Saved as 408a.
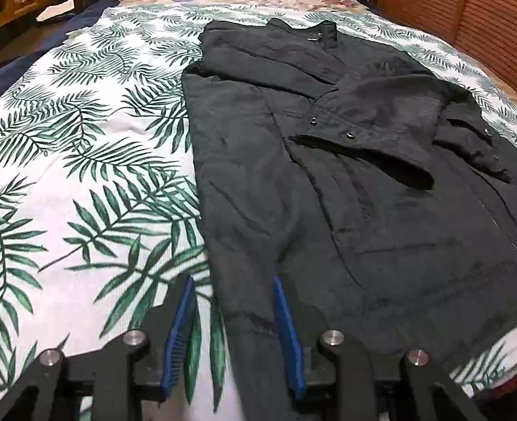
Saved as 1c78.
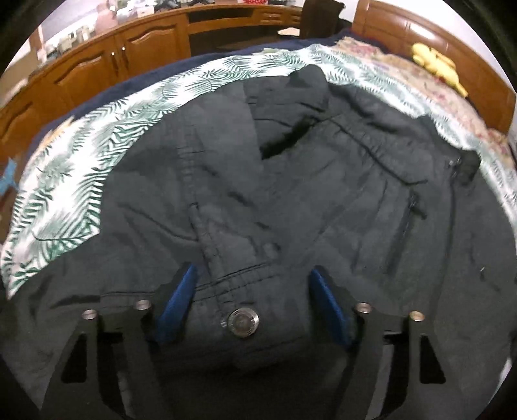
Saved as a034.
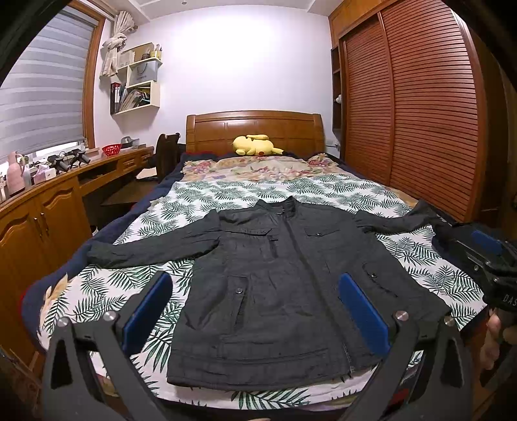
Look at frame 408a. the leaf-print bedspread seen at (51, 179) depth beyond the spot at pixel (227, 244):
44 mm
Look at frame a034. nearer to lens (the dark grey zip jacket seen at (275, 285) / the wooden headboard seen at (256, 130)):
The dark grey zip jacket
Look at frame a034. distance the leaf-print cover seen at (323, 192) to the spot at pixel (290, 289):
725 mm
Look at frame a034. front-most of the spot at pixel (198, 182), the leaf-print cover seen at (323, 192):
The leaf-print cover seen at (323, 192)
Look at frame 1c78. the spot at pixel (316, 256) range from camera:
128 mm
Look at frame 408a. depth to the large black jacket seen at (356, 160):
228 mm
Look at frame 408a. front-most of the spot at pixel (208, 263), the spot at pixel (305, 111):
The spot at pixel (208, 263)
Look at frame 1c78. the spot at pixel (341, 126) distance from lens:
201 mm
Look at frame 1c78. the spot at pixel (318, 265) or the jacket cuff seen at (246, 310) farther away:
The spot at pixel (318, 265)
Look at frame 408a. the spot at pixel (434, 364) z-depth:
62 mm
